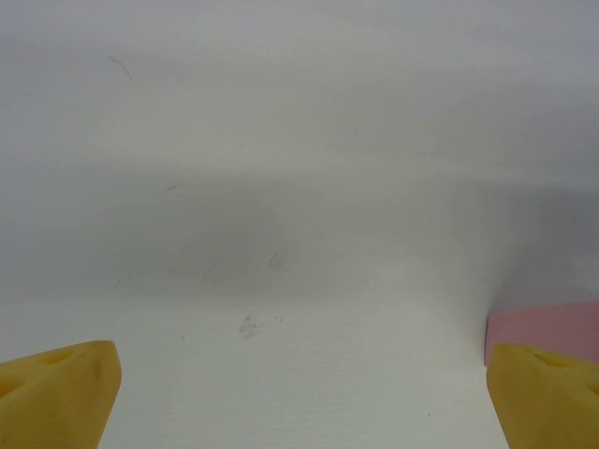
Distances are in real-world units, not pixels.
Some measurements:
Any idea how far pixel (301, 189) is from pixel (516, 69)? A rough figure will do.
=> 30 centimetres.
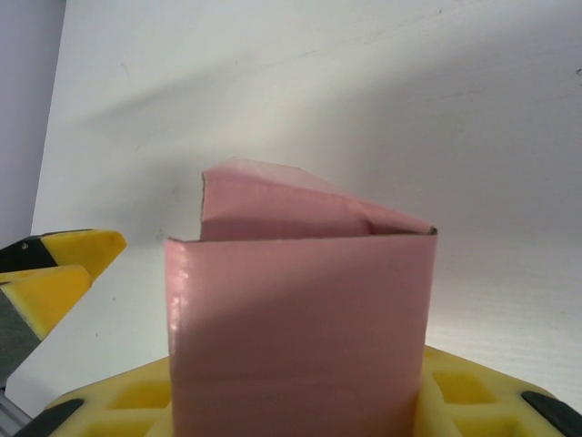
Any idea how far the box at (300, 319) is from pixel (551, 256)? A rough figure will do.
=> 19 centimetres.
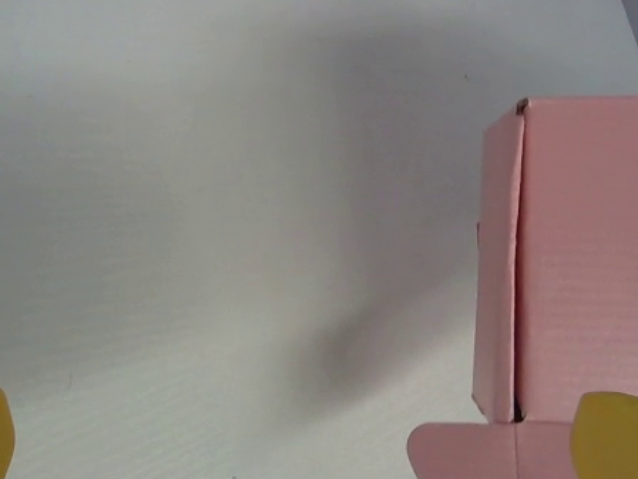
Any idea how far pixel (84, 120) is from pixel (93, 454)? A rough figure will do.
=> 10 centimetres.
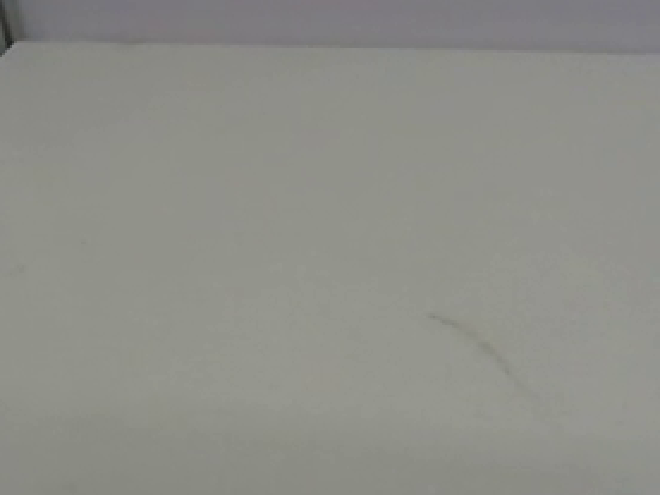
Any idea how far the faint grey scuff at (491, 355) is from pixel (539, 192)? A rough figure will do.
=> 9 centimetres.
